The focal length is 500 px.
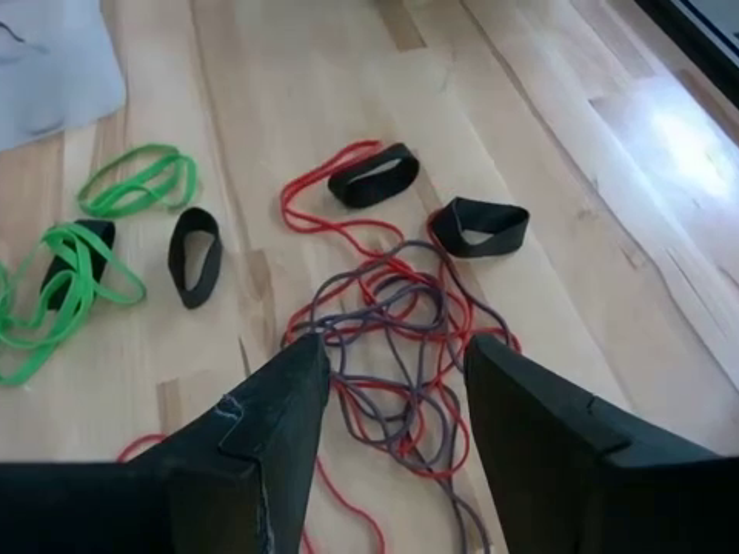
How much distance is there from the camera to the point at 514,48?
1.230 feet

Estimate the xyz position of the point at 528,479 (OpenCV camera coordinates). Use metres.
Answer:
(0.025, 0.031, 0.078)

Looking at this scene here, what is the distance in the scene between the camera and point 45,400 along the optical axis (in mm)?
236

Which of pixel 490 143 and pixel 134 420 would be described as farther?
pixel 490 143

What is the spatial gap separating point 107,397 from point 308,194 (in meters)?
0.15

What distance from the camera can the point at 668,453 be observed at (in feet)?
0.20

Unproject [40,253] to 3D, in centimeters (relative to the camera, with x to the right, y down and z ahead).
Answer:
(-18.6, -1.4, 27.5)

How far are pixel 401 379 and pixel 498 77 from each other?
236mm

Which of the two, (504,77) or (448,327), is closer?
(448,327)

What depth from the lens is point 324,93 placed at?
34.6cm

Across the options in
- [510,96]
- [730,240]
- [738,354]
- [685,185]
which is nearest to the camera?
[738,354]

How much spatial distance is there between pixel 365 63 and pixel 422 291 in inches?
7.51

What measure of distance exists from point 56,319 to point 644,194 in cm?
34.0

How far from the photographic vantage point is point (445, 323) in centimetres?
25.6

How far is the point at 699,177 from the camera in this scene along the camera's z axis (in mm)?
316

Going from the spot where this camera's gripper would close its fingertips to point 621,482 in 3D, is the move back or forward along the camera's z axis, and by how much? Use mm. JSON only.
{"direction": "back", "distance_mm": 53}

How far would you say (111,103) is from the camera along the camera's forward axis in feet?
1.07

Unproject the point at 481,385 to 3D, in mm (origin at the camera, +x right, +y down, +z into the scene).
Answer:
(21, 20, 94)

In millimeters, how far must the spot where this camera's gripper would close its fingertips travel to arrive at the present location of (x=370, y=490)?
135

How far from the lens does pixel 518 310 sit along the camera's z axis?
26.7 cm

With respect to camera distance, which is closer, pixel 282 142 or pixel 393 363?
pixel 393 363

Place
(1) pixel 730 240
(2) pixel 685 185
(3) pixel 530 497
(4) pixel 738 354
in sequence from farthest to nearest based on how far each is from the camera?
(2) pixel 685 185
(1) pixel 730 240
(4) pixel 738 354
(3) pixel 530 497

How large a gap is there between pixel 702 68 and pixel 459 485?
34.7 cm

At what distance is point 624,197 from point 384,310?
0.17 meters

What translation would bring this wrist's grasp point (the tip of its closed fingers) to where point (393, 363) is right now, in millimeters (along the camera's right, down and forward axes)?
(4, 25, 140)

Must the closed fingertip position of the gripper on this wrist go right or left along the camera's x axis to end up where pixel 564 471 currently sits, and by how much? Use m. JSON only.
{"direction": "right", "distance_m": 0.019}

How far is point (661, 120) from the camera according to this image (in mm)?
340
